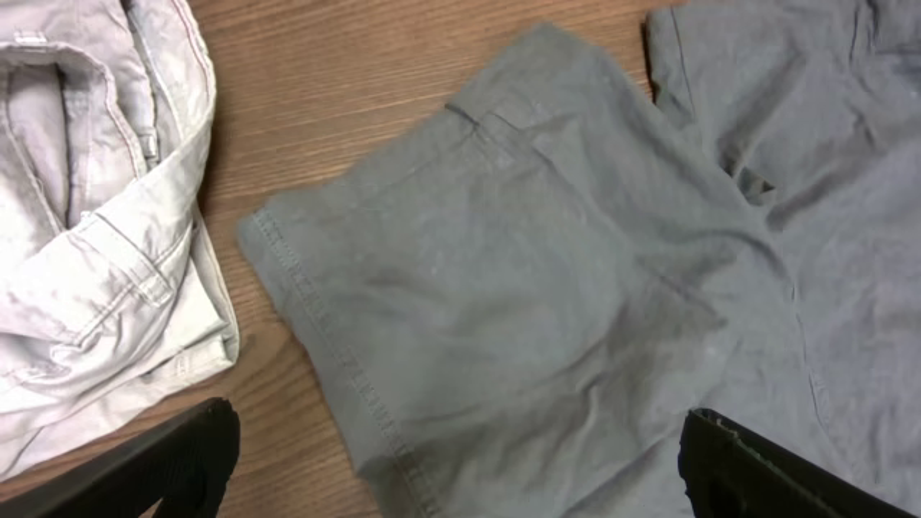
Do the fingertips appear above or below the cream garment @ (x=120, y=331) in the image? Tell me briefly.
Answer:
In the image, the fingertips are below the cream garment @ (x=120, y=331).
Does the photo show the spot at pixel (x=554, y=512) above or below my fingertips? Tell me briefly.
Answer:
The spot at pixel (x=554, y=512) appears below the fingertips in the photo.
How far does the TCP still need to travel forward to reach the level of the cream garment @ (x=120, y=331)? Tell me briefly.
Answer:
11.5 cm or so.
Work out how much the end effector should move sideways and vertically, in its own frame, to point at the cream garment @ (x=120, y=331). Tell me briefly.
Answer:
Move the gripper 16.5 cm left and 5.8 cm down.
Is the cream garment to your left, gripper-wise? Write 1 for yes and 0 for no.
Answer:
1
